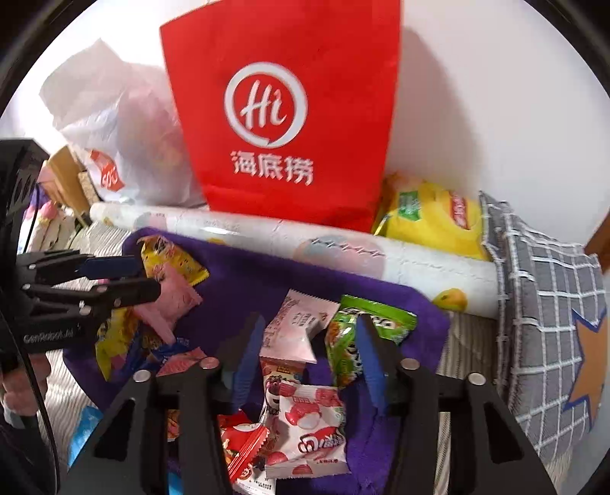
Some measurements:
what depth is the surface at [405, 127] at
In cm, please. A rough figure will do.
24 centimetres
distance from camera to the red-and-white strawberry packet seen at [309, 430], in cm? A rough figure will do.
12 centimetres
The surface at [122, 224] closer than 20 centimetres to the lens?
no
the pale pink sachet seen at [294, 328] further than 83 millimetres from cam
yes
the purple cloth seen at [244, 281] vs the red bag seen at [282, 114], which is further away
the purple cloth
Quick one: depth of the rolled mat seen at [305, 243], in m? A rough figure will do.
0.21 metres
